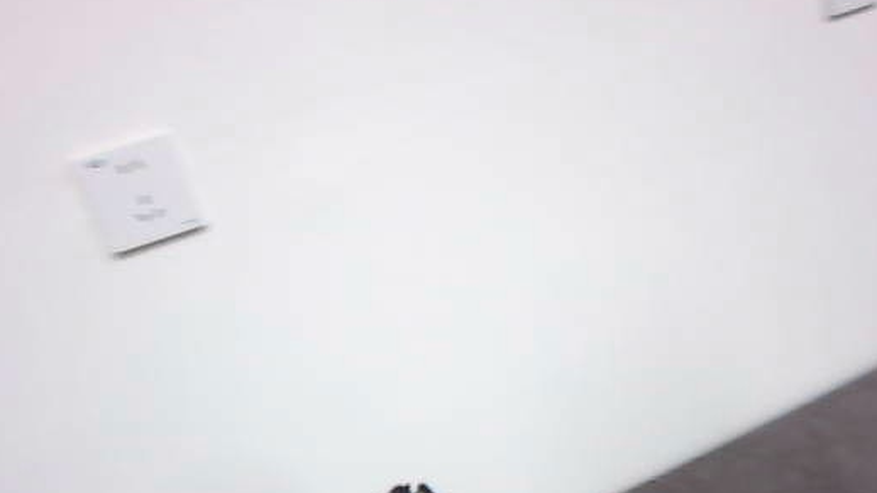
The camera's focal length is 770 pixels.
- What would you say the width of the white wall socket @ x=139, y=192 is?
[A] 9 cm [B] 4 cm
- [A] 9 cm
